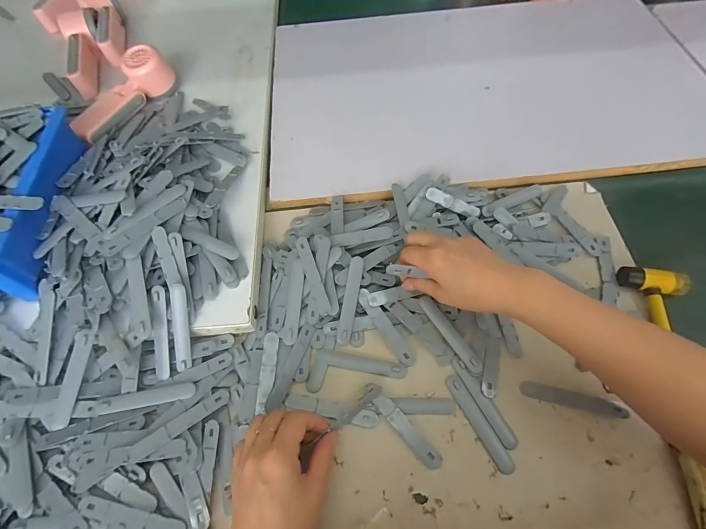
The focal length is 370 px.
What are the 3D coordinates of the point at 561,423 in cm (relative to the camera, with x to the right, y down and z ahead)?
(19.8, 15.1, 34.6)

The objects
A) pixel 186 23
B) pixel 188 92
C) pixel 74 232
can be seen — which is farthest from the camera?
pixel 186 23

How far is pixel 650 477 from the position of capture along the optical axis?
1.053 ft

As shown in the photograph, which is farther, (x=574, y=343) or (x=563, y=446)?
(x=563, y=446)

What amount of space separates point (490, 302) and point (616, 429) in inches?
6.74

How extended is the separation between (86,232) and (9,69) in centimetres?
44.7

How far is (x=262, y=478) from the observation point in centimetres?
27.2

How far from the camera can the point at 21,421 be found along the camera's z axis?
13.41 inches

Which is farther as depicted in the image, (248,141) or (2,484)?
(248,141)

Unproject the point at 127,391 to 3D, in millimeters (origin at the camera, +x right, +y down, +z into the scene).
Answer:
(-223, 125, 361)

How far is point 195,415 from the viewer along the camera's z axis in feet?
1.151

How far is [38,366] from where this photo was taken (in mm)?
358

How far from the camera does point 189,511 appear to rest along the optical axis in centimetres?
31.6

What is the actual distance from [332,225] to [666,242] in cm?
39.0

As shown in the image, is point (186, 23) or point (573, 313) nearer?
point (573, 313)

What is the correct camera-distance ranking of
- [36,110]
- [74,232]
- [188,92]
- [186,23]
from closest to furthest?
1. [74,232]
2. [36,110]
3. [188,92]
4. [186,23]

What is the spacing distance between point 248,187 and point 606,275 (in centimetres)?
43.4

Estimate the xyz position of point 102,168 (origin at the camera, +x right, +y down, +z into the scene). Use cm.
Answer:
(-29.4, -11.3, 43.0)

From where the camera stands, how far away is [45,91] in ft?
1.822

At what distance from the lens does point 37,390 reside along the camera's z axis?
0.351 m

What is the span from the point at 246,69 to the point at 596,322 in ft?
1.900

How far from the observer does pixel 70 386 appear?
0.354m

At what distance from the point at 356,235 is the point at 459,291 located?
0.136 metres
